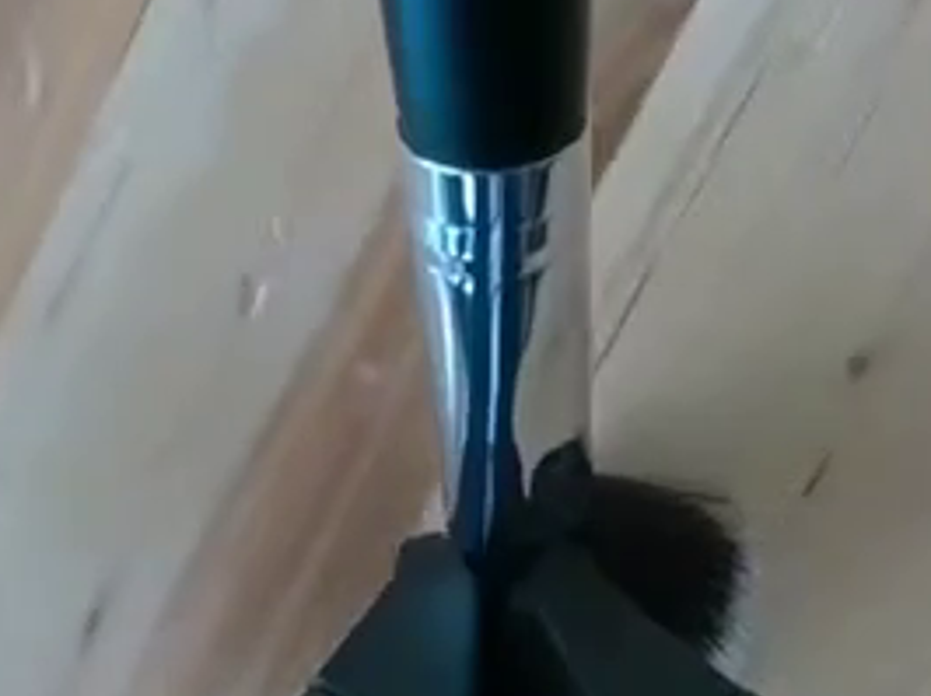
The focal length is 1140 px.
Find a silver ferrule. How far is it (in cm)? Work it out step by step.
Position in the image: (502, 222)
Endpoints: (427, 350), (588, 338)
Apparent span = √((588 − 427)² + (350 − 338)²) = 161 px
Physical span ≈ 1.1 cm
Distance = focal length × physical span ÷ apparent span = 1140 × 1.1 ÷ 161 = 7.8 cm
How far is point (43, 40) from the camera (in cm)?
7.7
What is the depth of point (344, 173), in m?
0.076
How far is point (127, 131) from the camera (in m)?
0.077
